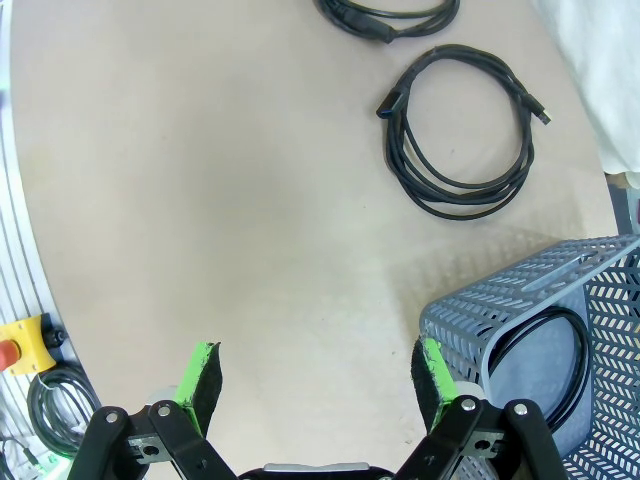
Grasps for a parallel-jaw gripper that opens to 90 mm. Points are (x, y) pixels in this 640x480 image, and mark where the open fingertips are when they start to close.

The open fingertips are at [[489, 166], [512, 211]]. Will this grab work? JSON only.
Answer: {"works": true}

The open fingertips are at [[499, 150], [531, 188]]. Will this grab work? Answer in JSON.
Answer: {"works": true}

